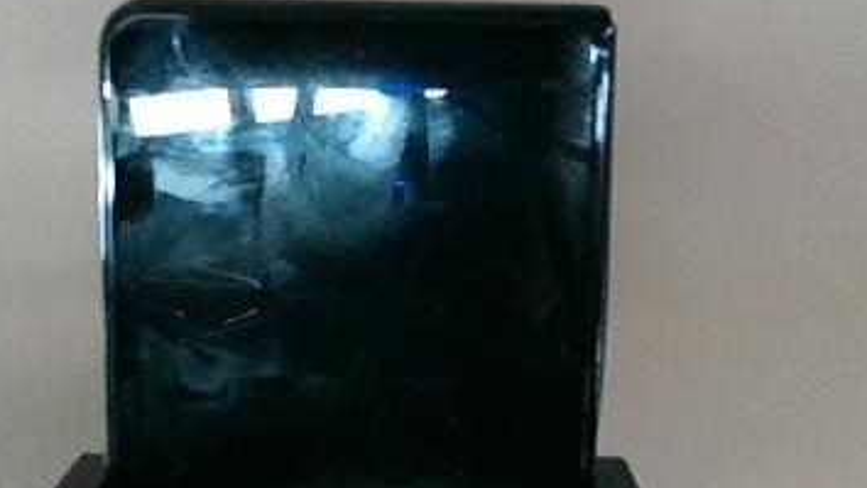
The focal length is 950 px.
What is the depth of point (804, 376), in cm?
33.8
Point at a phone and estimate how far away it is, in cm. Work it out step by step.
Location: (358, 194)
Endpoints: (108, 355), (598, 355)
Apparent size = 598 - 108 = 490 px
Physical size ≈ 6.9 cm
Distance = focal length * physical size / apparent size = 950 * 6.9 / 490 = 13.4 cm
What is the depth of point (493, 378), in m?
0.132
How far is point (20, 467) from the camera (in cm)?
33.9
